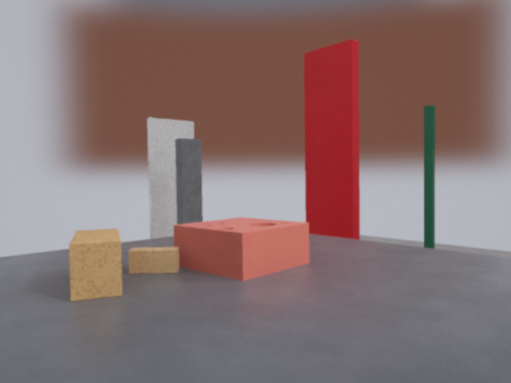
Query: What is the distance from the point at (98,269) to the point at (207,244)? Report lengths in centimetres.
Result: 13.9 cm
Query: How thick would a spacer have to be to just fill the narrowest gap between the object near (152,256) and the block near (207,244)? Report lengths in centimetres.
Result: 1.1 cm
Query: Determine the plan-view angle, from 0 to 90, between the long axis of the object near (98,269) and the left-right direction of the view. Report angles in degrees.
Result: 70°
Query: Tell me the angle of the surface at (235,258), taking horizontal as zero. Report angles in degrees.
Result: 90°
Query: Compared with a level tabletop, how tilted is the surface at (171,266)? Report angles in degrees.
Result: 90°
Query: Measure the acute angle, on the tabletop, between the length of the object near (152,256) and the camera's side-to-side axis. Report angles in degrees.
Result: 0°
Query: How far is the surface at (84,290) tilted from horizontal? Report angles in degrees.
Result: 90°
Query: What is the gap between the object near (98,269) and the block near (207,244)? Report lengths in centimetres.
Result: 7.3 cm
